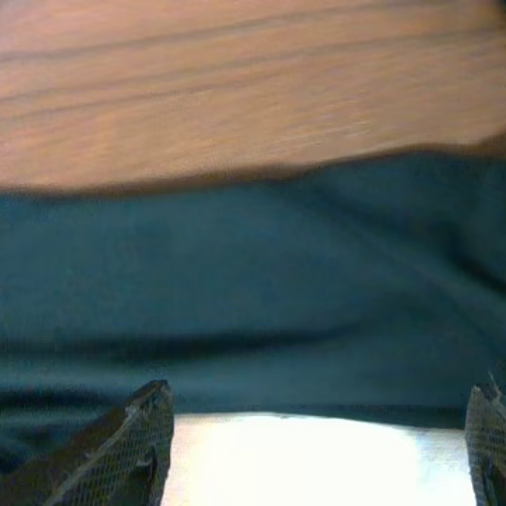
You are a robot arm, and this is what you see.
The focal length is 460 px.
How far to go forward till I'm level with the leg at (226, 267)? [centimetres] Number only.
15.6
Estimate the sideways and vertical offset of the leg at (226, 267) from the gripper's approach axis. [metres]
left by 0.053; down by 0.043
